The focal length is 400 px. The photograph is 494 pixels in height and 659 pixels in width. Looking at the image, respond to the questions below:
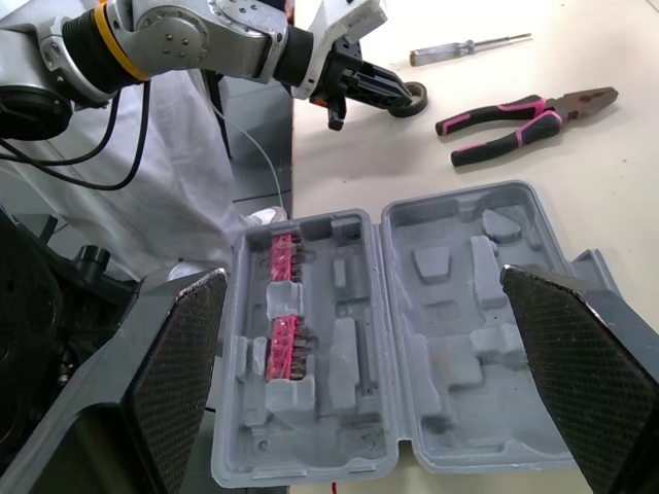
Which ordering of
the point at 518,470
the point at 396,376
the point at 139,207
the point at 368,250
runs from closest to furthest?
the point at 518,470 < the point at 396,376 < the point at 368,250 < the point at 139,207

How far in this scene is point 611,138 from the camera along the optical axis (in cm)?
33.7

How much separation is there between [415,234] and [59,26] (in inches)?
12.61

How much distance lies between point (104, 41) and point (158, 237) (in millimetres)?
556

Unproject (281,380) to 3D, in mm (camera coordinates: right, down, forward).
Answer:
(-34, 91, 275)

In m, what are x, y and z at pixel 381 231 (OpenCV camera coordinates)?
(0.040, -0.014, 0.322)

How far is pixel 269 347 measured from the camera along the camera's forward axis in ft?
0.983

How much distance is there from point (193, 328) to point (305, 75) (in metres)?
0.315

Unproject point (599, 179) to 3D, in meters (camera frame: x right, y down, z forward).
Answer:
(0.214, -0.055, 0.317)

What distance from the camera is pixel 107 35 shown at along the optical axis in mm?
298

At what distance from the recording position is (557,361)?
0.078m

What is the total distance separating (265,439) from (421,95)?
13.70 inches

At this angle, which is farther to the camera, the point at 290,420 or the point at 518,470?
the point at 290,420

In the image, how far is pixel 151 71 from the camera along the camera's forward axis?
1.069 feet

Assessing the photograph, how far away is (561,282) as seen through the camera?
78 millimetres

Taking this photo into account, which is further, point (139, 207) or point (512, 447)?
point (139, 207)

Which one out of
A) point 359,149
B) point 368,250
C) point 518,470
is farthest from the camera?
point 359,149

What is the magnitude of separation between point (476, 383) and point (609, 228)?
0.155 m

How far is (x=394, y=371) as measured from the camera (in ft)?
0.841

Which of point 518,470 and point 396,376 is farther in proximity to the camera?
point 396,376

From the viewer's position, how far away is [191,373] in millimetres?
76

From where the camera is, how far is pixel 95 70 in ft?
1.035

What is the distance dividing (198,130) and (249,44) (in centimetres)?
52.3
